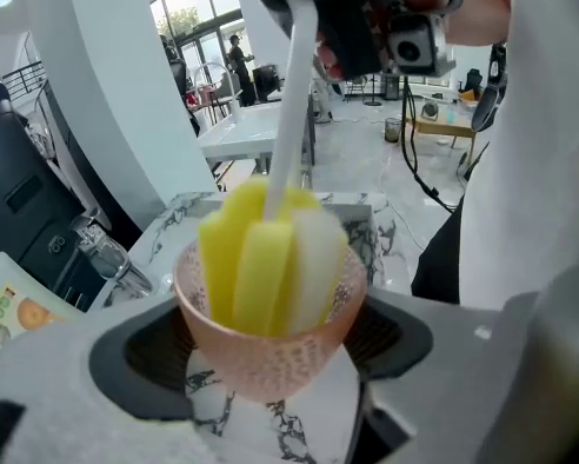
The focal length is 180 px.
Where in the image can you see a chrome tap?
(104,253)

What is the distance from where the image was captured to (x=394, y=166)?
5.640 ft

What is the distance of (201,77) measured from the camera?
3230 millimetres

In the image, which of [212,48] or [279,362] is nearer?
[279,362]

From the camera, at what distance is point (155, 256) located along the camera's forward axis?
0.303 metres

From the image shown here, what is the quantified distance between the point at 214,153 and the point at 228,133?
0.212m

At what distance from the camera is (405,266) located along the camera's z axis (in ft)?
0.694

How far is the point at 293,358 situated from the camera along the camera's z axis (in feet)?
0.235

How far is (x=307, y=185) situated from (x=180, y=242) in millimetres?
1271

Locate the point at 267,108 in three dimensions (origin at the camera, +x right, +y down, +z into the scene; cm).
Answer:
(-12.0, -78.8, 97.0)

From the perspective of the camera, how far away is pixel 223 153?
61.1 centimetres

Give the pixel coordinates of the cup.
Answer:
(263, 336)

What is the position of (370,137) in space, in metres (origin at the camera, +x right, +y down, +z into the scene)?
(1.169, -1.278, 2.211)

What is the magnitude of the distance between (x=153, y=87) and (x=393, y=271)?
55.4 cm

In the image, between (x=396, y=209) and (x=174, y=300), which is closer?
(x=174, y=300)

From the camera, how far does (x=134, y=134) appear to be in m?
0.234

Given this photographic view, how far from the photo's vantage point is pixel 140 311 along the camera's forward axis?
0.211 feet

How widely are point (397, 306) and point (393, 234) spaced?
192 millimetres

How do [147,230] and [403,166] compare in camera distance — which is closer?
[147,230]
